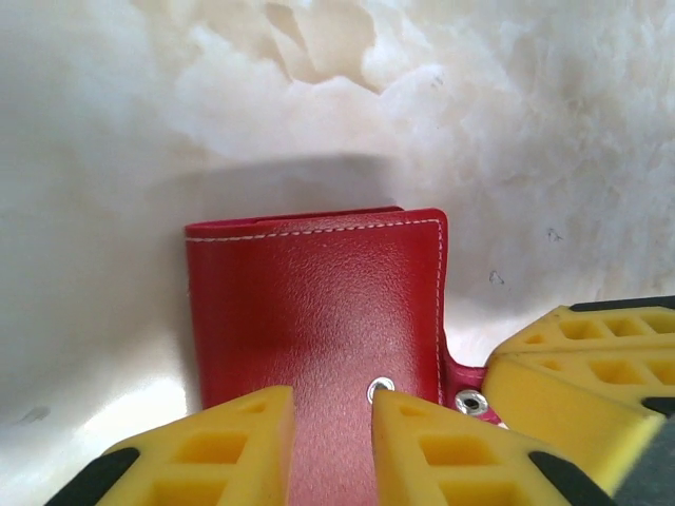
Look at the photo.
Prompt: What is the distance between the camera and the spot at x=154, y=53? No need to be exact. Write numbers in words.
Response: Four inches.

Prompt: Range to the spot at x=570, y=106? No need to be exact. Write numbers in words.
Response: Eight inches.

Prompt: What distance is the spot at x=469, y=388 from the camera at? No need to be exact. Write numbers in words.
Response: Five inches.

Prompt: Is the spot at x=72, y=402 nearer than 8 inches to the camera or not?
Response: Yes.

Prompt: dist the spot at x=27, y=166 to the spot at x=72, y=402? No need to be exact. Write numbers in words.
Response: Two inches.

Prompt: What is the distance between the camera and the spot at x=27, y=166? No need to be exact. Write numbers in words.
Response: Four inches.

